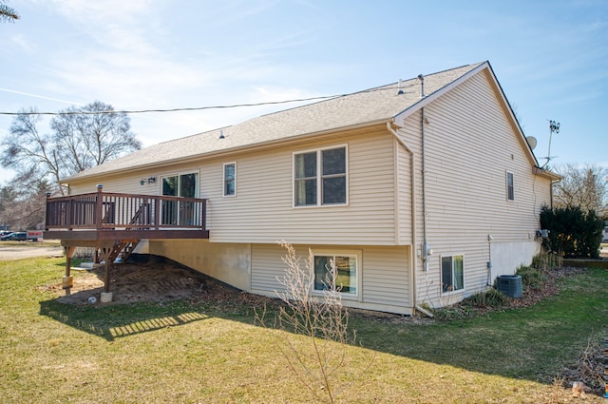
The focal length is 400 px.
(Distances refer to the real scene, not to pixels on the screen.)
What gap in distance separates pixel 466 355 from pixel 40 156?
42.1 meters

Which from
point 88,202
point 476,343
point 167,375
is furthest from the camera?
point 88,202

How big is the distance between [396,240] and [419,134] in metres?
2.70

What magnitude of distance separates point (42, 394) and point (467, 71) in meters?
11.3

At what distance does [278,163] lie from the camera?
1031 centimetres

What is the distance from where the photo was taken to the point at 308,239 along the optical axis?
31.3ft

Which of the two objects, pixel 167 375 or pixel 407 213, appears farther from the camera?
pixel 407 213

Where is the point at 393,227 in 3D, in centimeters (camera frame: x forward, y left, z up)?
(830, -187, -54)

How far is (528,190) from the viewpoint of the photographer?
15.1 m

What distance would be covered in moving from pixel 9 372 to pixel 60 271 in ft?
31.2

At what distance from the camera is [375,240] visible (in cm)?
852

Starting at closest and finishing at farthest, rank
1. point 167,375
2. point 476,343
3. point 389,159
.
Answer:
point 167,375 < point 476,343 < point 389,159

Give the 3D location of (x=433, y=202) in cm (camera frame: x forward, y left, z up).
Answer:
(950, -310, 0)

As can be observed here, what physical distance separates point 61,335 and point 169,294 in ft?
12.5

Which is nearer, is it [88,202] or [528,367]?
[528,367]

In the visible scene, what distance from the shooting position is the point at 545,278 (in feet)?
42.0

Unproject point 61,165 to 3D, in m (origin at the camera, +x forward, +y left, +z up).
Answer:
(38.06, 23.23, 3.45)

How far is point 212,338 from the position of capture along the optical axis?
713 centimetres

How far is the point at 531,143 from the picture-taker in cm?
1509

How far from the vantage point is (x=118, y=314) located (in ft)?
29.5

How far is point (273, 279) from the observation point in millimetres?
11180

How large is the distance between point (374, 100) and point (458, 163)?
9.29 ft

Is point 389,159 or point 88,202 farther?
point 88,202
